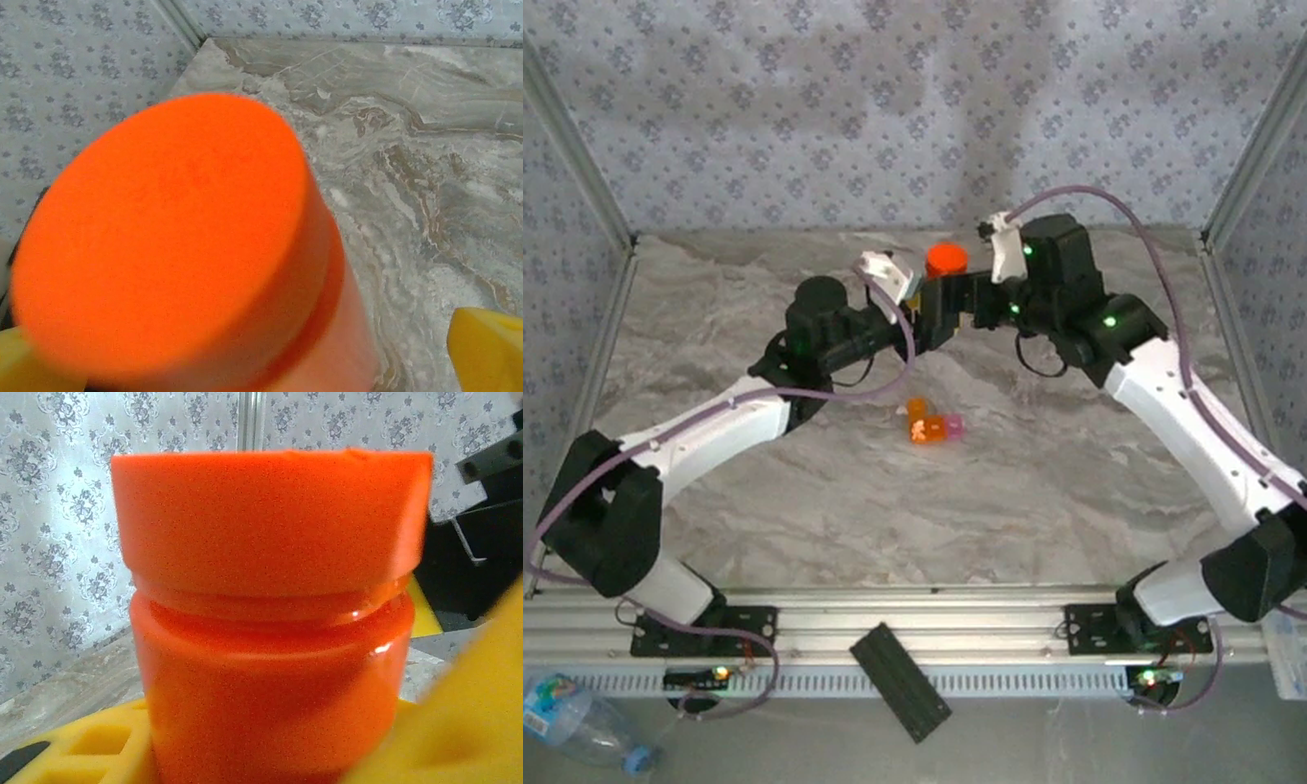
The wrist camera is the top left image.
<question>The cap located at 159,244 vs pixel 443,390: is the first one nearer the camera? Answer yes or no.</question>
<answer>yes</answer>
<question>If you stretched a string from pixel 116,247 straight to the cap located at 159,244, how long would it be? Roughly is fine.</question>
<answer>7 mm</answer>
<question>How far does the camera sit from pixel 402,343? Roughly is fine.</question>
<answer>360 mm</answer>
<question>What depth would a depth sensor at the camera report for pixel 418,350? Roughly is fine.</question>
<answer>351 mm</answer>
